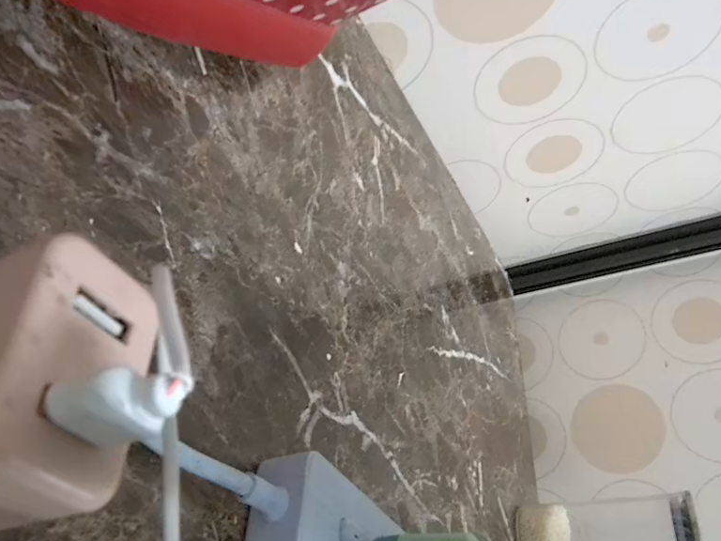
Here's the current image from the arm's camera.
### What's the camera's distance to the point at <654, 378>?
About 80.9cm

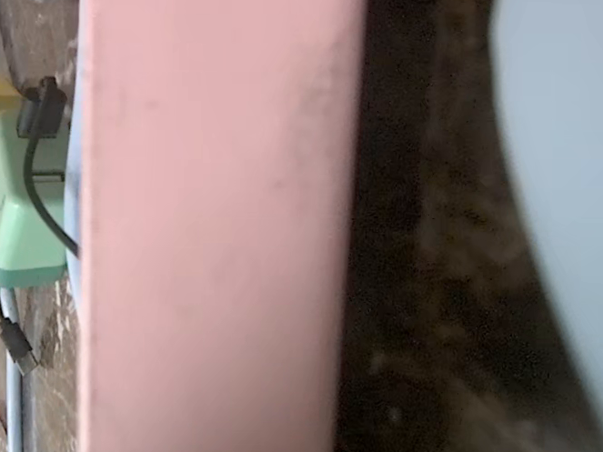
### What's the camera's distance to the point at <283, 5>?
About 5.8cm

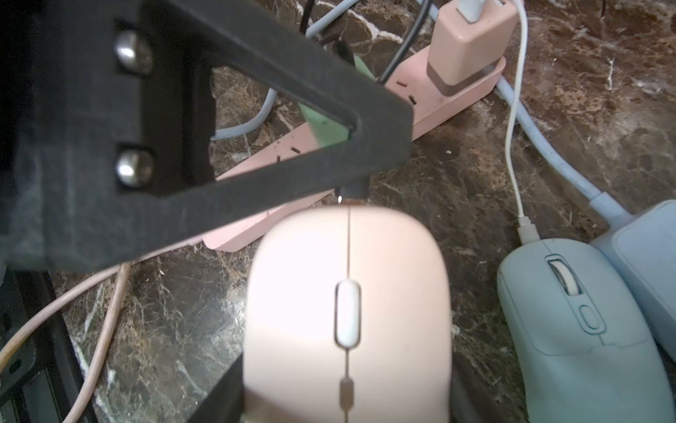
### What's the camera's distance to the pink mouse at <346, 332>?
About 7.4cm

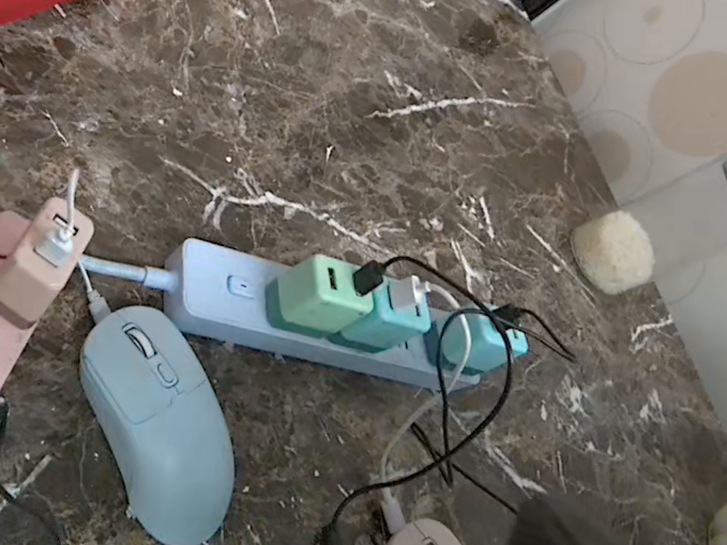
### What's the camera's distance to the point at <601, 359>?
About 70.9cm

